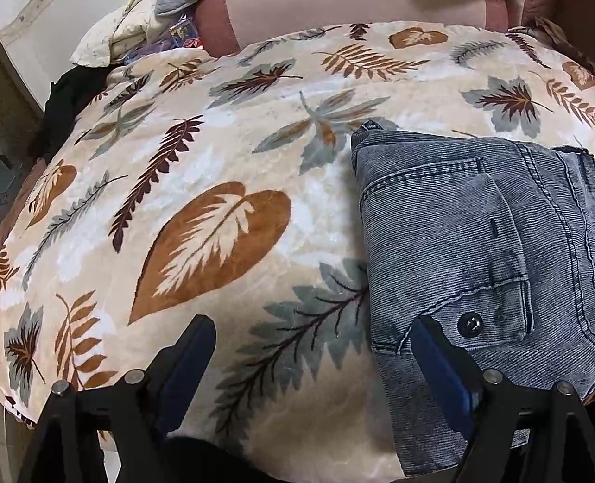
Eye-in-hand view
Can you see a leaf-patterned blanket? Yes
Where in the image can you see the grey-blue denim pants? (489, 248)
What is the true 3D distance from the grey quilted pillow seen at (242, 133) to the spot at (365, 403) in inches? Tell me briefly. I don't see a grey quilted pillow.
